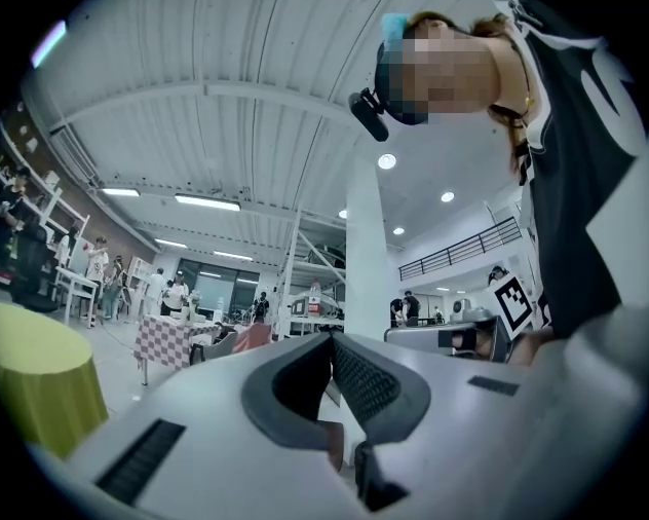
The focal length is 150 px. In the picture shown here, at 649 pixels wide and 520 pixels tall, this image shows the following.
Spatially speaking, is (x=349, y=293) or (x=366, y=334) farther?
(x=349, y=293)

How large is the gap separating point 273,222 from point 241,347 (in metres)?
2.522

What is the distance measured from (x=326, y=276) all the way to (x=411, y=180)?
16.290 ft

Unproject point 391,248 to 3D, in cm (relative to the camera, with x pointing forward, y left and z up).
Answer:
(822.9, -373.7, 65.5)

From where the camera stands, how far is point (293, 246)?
1.171m

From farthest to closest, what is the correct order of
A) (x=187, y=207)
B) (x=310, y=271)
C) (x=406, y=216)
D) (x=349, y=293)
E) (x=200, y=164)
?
(x=406, y=216)
(x=187, y=207)
(x=200, y=164)
(x=310, y=271)
(x=349, y=293)

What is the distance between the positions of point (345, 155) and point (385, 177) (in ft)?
11.431

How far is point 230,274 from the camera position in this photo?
15.284 feet

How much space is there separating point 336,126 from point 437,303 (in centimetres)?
899.7

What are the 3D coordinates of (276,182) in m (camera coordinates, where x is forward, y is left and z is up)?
(2.217, 0.744, 1.203)

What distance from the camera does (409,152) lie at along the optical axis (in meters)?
3.539

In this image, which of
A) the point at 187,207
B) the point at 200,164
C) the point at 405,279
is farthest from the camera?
the point at 405,279

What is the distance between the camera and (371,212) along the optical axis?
127.1 centimetres

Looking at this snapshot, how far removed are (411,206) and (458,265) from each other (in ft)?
10.134

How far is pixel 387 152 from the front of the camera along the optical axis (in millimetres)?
3663

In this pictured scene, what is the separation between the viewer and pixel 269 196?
2.521 metres

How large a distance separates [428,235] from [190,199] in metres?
8.555

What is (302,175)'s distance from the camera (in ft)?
6.835

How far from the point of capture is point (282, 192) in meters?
2.428

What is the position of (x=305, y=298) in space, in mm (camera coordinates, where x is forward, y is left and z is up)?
(1379, 172, -349)

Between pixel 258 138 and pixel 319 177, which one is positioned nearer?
pixel 258 138

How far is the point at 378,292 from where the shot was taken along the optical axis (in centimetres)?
104.4

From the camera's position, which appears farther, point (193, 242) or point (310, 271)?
point (193, 242)
